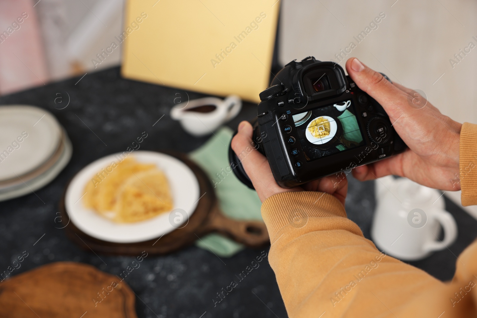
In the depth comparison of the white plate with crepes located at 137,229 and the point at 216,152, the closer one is the white plate with crepes located at 137,229.
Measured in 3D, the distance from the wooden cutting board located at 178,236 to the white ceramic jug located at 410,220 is 14.2 inches.
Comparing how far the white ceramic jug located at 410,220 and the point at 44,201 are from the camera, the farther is the point at 44,201.
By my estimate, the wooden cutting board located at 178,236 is 27.9 inches from the camera.
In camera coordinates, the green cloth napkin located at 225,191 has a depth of 31.0 inches.
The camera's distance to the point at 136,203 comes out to 29.2 inches.
